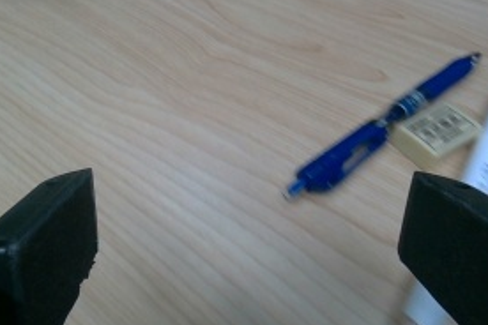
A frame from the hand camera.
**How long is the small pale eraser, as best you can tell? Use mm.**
Somewhere around 35 millimetres.

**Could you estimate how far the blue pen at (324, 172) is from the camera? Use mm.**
Maybe 168 millimetres.

